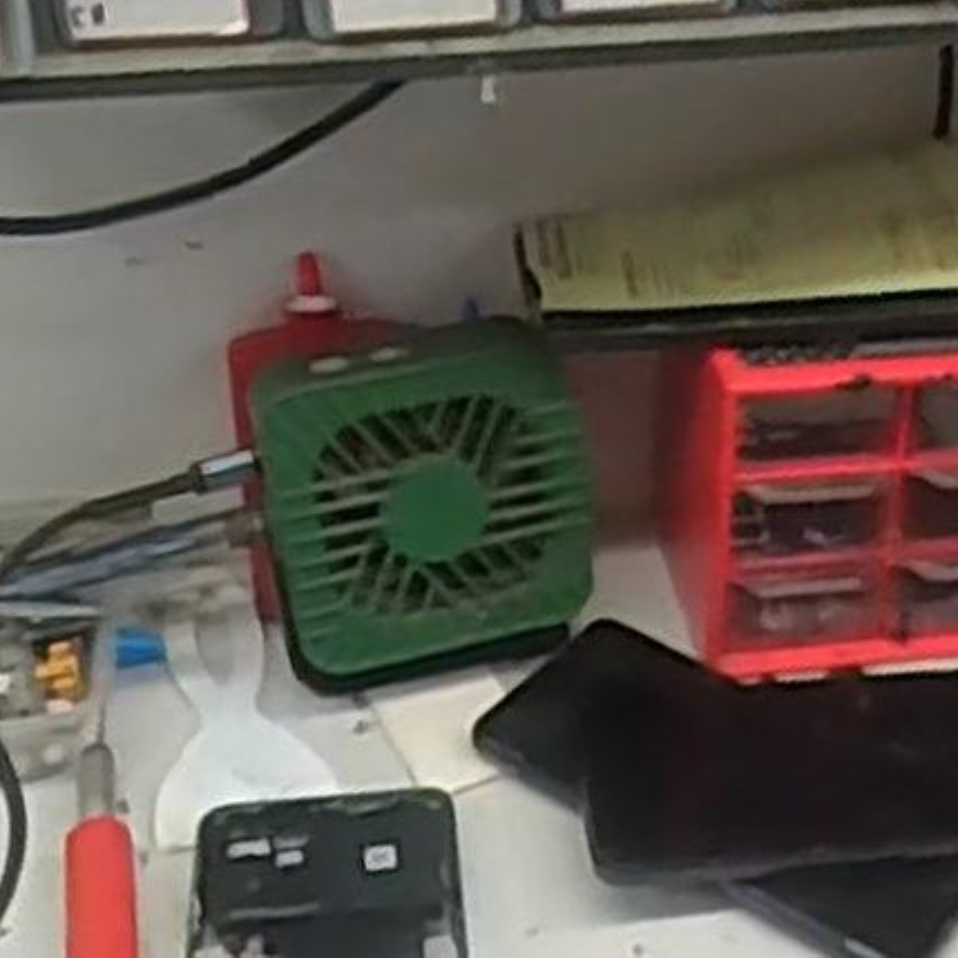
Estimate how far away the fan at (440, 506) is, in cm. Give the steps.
Edges: (410, 329), (477, 665)
True size: about 11.0 cm
Size in the image = sqrt((477 - 410)^2 + (665 - 329)^2) = 343 px
Focal length: about 1690 px
Distance from the camera = focal length * true size / size in the image = 1690 * 11.0 / 343 = 54.2 cm
